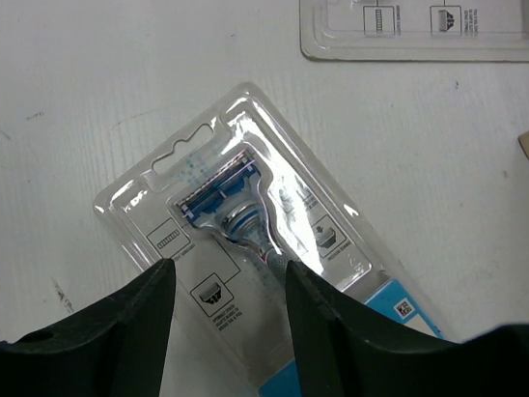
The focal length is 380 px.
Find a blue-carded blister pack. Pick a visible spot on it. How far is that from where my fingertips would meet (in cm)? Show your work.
Where the fingertips would meet: pixel (223, 262), depth: about 14.9 cm
Blue-carded blister pack: pixel (237, 206), depth: about 18.4 cm
Forward = object depth - fingertip depth = 18.4 - 14.9 = 3.5 cm
Right of the fingertips: about 0.6 cm
Down from the fingertips: about -2.3 cm
Total distance = sqrt(forward^2 + right^2 + down^2) = sqrt(3.5^2 + 0.6^2 + (-2.3)^2) = 4.2 cm
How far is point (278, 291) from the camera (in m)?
0.189
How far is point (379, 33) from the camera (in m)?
0.195
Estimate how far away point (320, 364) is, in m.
0.089
